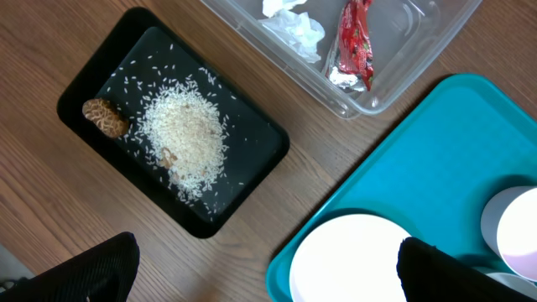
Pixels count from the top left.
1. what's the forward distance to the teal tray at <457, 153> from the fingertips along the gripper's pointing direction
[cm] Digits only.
26.0
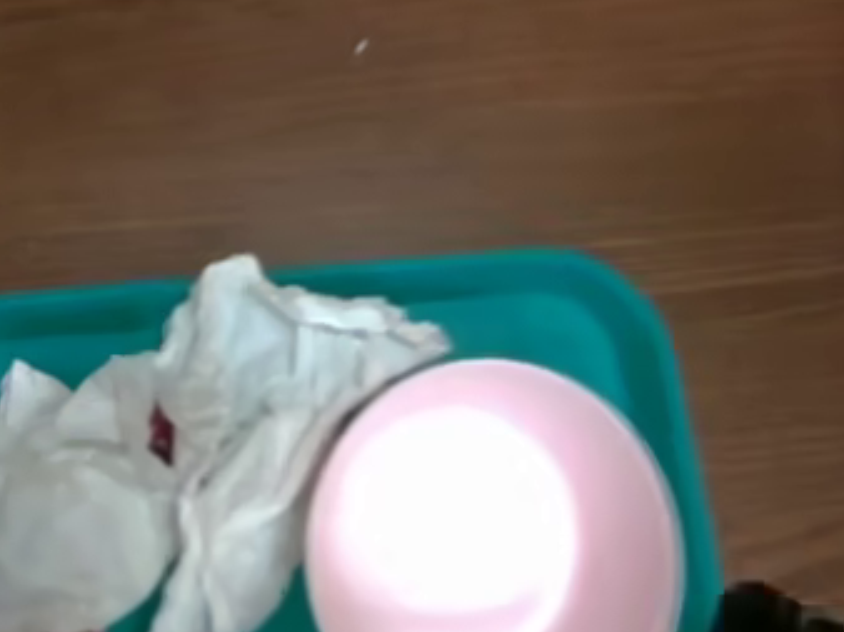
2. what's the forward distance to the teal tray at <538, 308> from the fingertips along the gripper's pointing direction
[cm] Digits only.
21.9
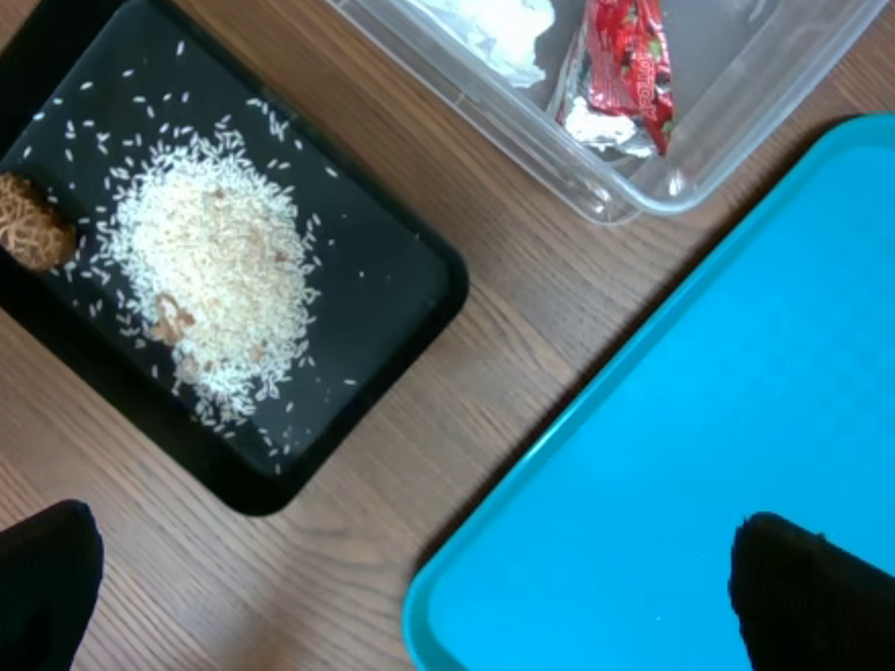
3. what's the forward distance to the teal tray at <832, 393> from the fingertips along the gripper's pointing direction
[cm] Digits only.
24.6
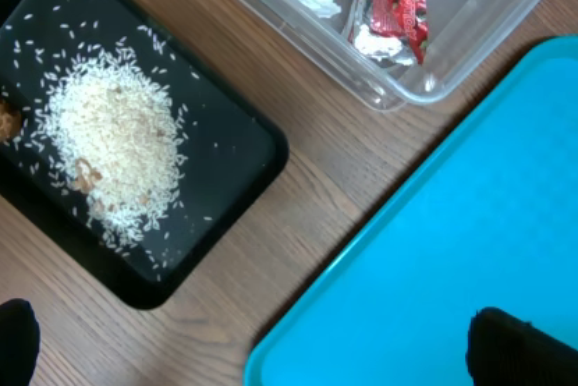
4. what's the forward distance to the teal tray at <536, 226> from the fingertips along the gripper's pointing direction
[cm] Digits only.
24.6
